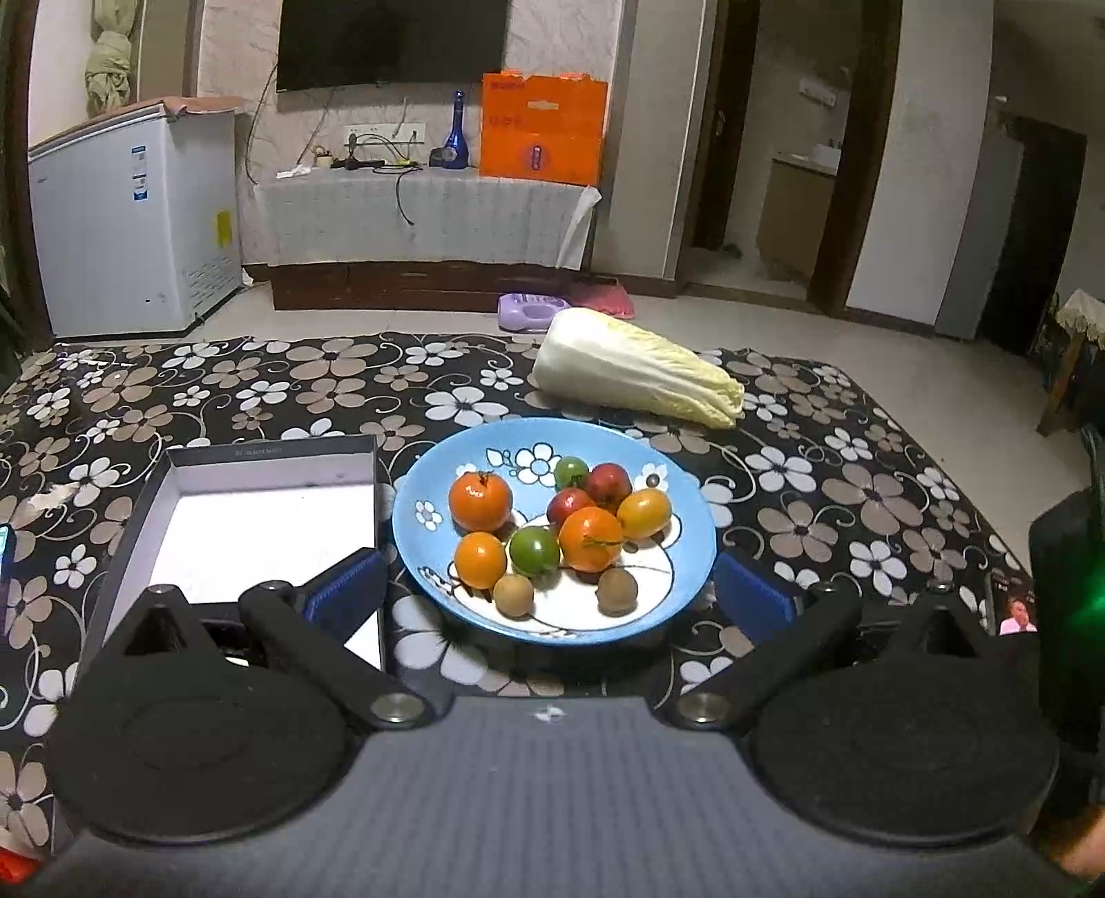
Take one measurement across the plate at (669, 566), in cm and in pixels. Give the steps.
True size ≈ 19.9 cm
Opposite edges: (394, 531), (715, 531)
Size in pixels = 715 - 394 = 321 px
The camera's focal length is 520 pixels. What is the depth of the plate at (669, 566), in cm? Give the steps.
Depth = focal length * true size / size in pixels = 520 * 19.9 / 321 = 32.2 cm
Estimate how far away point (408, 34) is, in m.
1.500
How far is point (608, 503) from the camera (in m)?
0.348
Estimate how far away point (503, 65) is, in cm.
163.7
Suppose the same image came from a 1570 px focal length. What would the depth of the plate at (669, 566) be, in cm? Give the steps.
Depth = focal length * true size / size in pixels = 1570 * 19.9 / 321 = 97.3 cm
